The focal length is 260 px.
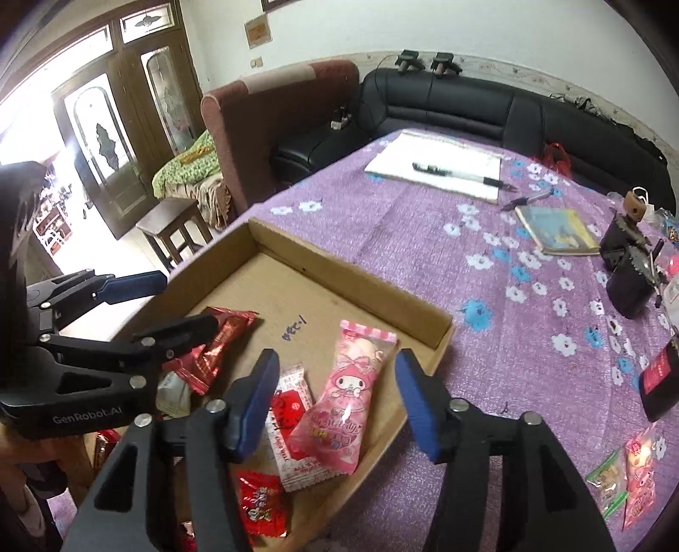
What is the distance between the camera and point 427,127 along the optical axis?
105.2 cm

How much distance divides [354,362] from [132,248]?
260.9 cm

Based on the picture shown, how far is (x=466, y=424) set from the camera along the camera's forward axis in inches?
2.47

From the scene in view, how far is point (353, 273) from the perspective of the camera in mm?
178

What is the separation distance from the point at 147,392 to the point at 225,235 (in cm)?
17.7

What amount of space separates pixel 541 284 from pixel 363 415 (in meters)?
0.20

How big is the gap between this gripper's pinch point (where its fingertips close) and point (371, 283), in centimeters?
6.1

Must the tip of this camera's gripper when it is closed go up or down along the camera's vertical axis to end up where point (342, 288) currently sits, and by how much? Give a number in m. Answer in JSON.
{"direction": "up", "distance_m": 0.035}

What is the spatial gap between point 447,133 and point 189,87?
285.5cm

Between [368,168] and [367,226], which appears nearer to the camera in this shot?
[367,226]

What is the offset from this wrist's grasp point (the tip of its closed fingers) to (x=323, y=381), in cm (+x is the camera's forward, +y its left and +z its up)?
(3.6, 1.1, -2.7)

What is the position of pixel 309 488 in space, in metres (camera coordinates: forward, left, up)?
(0.119, 0.017, -0.120)

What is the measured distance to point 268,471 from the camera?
12.7 centimetres

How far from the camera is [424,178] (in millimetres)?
318

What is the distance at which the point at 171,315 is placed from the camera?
20.5 cm

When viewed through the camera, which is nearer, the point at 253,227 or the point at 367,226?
the point at 253,227

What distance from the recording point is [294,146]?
110.1cm

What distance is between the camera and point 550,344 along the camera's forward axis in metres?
0.15

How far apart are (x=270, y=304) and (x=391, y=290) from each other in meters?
0.10

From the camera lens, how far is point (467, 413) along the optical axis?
6.7 cm

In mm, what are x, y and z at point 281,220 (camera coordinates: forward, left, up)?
(279, 62, 73)

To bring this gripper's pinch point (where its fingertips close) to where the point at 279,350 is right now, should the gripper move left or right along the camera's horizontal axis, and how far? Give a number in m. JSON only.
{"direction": "left", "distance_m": 0.044}

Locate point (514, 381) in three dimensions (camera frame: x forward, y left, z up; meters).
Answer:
(0.142, -0.122, -0.067)

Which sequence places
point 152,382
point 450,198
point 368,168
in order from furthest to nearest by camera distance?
1. point 368,168
2. point 450,198
3. point 152,382

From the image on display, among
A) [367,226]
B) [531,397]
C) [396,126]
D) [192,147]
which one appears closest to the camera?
[531,397]

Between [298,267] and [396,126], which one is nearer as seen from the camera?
[298,267]

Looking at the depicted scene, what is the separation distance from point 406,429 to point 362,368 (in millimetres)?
48
